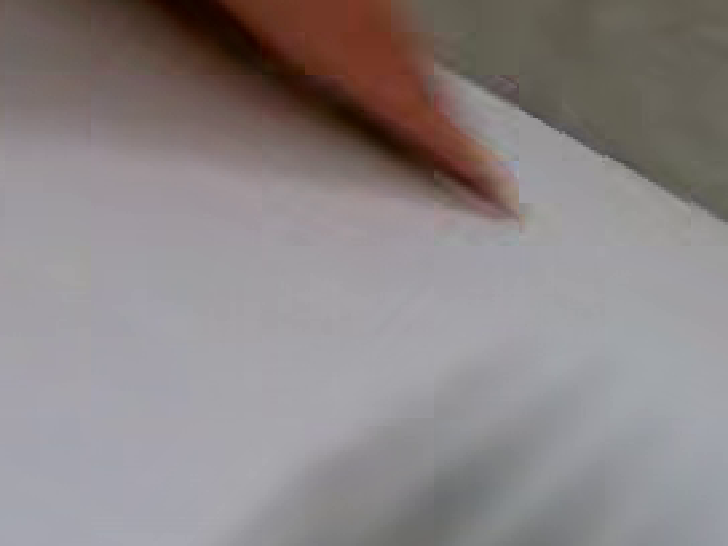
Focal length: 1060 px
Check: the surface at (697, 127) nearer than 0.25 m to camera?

no

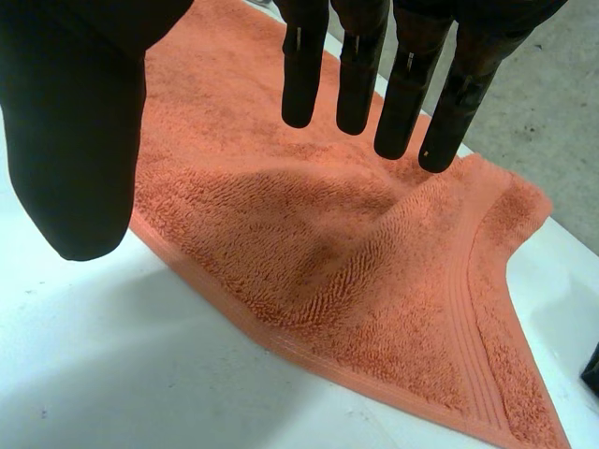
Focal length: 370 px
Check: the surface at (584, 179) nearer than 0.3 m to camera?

no

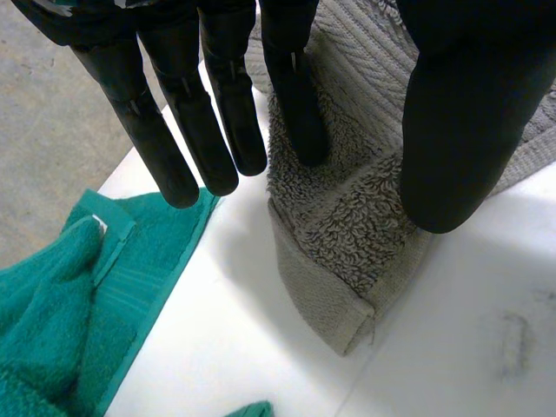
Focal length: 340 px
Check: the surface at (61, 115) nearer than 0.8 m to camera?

yes

